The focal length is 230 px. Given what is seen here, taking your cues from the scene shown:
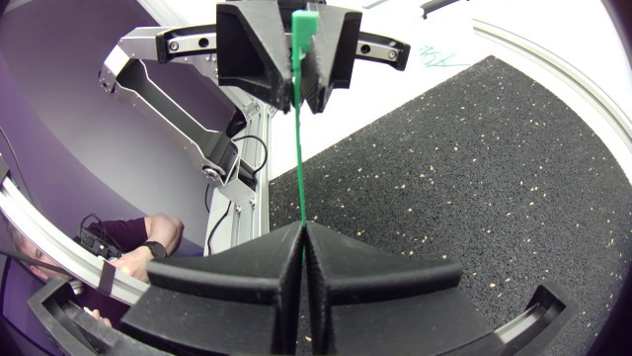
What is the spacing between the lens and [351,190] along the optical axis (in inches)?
13.81

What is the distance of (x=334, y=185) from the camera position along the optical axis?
378 mm

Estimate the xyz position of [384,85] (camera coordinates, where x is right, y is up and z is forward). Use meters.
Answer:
(0.185, 0.193, 0.487)

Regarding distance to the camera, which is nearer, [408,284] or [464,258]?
[408,284]

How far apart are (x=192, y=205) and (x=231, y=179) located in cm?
131.9

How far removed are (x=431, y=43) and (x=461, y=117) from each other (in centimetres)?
32.2

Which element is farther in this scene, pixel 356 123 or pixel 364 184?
pixel 356 123

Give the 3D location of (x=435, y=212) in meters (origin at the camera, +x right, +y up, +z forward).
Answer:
(0.164, -0.058, 0.247)

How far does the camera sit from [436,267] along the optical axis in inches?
1.53

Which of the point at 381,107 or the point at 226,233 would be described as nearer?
the point at 381,107

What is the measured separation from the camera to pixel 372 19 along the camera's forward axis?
58.9 cm

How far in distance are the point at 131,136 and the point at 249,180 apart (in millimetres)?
1303

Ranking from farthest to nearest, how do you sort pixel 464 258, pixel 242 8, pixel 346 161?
pixel 346 161
pixel 464 258
pixel 242 8

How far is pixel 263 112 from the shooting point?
0.699m

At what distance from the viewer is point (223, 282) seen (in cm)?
3.7

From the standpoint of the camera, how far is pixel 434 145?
0.997 feet

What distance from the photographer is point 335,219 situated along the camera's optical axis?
335mm

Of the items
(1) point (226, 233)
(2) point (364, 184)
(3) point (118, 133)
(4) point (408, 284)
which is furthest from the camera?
(3) point (118, 133)

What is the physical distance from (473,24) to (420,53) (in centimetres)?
23.3

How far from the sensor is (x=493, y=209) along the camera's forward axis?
0.651 ft

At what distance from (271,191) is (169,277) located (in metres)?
0.432

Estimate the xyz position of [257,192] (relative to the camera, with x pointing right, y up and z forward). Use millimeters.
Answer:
(-100, -52, 446)

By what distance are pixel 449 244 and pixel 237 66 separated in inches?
10.67
